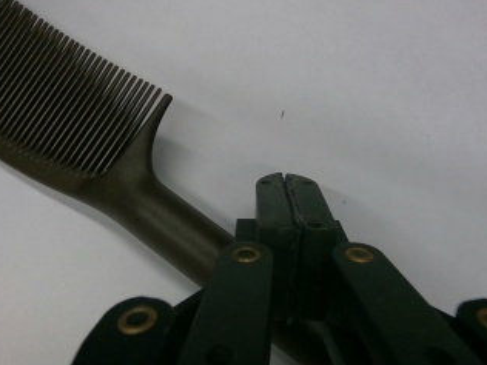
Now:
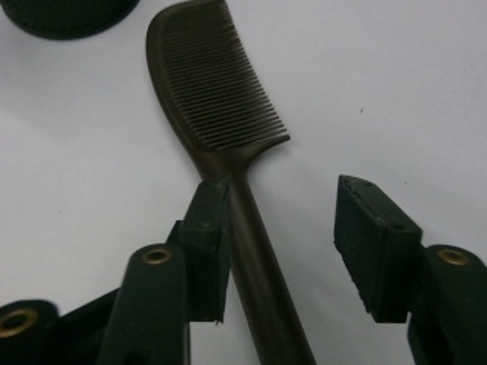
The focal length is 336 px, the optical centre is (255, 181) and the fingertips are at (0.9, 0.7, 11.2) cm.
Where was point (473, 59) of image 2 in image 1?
[409, 39]
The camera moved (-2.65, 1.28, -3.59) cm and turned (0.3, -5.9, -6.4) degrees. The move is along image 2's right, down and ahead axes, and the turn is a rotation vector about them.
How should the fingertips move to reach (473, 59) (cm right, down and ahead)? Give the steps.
In image 1: (409, 39)
Lens distortion: small
Corrected for the turn = (409, 39) rotated by (-0.3, 5.9, 6.4) degrees = (469, 54)
Parallax in y = 54 - 59 = -5 px, too small to triangulate
Depth by eye ~ 18.0 cm
Right of the camera = (x - centre x) * depth / focal length = (473 - 255) * 18.0 / 336 = 11.7 cm
Down from the camera = (y - centre y) * depth / focal length = (59 - 181) * 18.0 / 336 = -6.5 cm
Offset = (right, down, depth) - fingertips = (11.7, -6.5, 18.0) - (0.9, 0.7, 11.2) = (10.8, -7.2, 6.8) cm
Between the fingers? no
